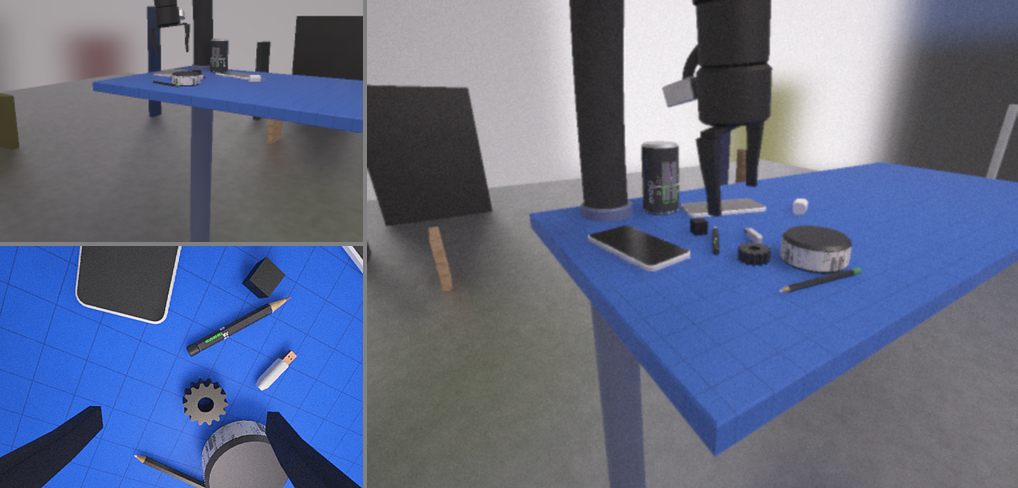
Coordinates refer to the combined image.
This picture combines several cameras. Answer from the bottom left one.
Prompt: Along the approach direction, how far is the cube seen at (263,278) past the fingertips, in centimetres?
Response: Roughly 6.9cm.

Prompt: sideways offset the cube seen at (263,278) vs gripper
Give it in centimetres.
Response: 5.7cm right or so.

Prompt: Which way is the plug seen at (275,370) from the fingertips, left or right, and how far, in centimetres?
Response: Probably 7.6cm right.

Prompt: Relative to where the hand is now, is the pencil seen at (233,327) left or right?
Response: Right, that's it.

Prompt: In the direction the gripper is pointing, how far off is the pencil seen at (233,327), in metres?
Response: It's 0.078m.

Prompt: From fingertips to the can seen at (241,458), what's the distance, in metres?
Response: The fingertips are 0.098m from the can seen at (241,458).

